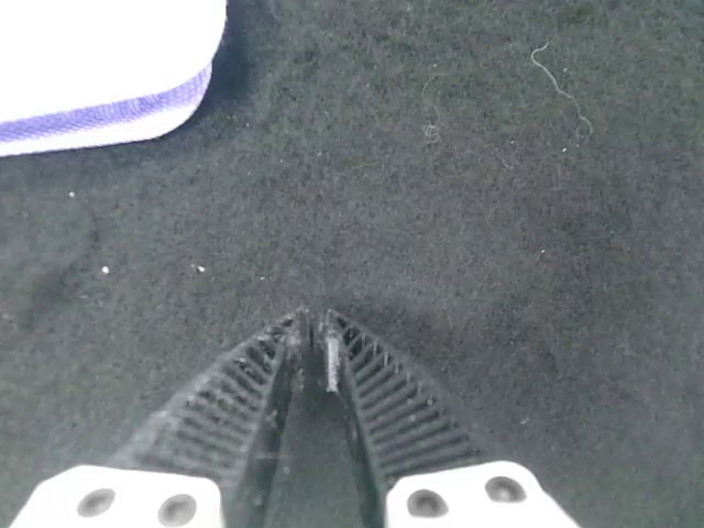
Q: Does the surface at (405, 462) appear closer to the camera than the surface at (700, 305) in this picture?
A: Yes
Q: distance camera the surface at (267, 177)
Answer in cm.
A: 15.8
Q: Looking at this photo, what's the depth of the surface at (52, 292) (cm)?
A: 15.0
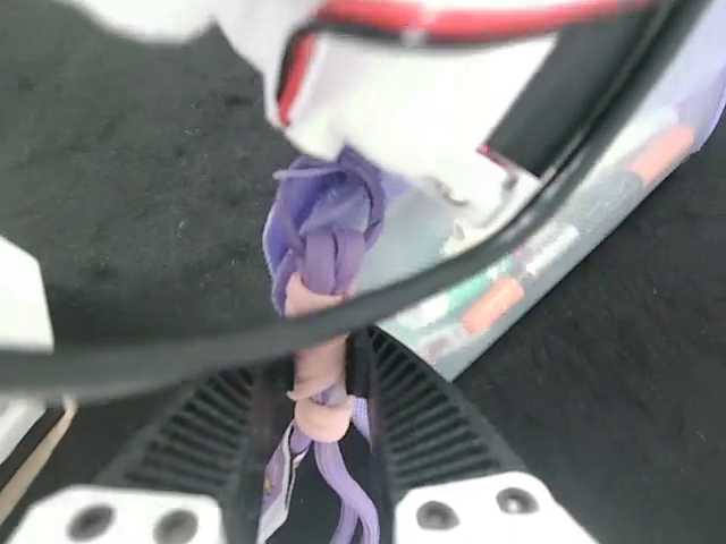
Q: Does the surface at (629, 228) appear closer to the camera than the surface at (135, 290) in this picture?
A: No
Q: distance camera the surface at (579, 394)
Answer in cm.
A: 22.0
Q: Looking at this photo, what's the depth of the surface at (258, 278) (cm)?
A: 22.2
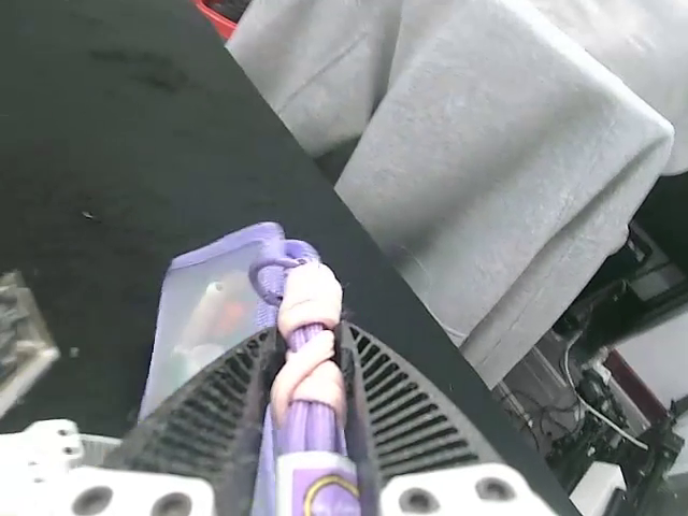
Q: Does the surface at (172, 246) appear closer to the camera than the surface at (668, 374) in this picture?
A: Yes
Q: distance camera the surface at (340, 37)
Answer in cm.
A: 62.0
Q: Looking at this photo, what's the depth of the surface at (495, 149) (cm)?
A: 57.0
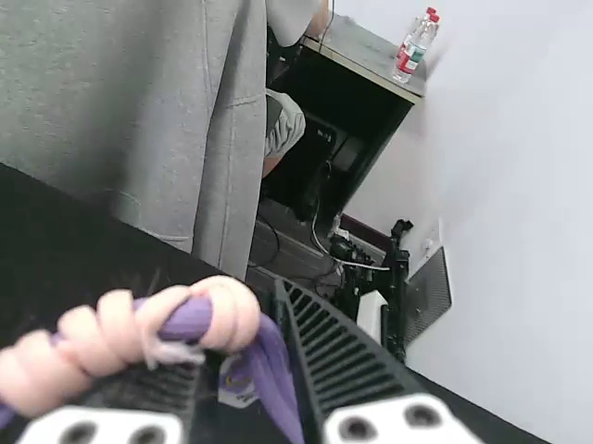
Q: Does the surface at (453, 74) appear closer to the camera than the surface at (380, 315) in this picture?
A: No
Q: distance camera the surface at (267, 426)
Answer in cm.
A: 32.3
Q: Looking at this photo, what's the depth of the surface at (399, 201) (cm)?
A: 171.4
